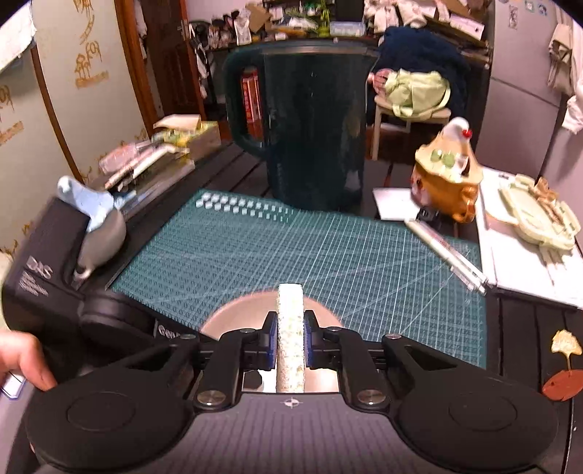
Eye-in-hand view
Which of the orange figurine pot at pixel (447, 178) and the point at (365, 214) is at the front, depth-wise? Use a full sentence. Of the orange figurine pot at pixel (447, 178) and the point at (365, 214), the one in front from the camera's view is the orange figurine pot at pixel (447, 178).
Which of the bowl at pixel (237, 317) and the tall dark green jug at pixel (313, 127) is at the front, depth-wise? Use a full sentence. Of the bowl at pixel (237, 317) and the tall dark green jug at pixel (313, 127), the one in front from the camera's view is the bowl.
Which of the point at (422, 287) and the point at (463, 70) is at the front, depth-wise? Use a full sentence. Of the point at (422, 287) and the point at (463, 70), the one in front from the camera's view is the point at (422, 287).
